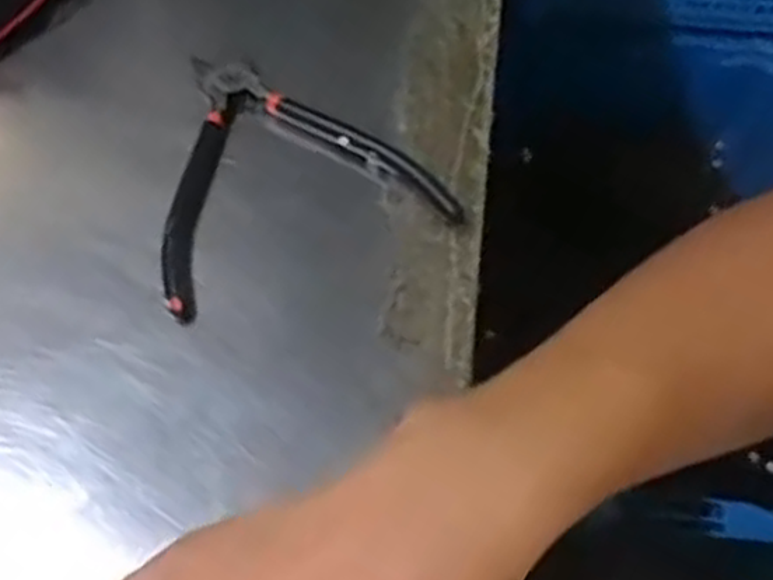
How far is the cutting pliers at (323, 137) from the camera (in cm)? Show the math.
Edge pixels: (165, 217), (467, 217)
Real span across the line of sight: about 13.5 cm
Span in pixels = 467 - 165 = 302 px
Focal length: about 990 px
Depth = focal length * real span / span in pixels = 990 * 13.5 / 302 = 44.3 cm
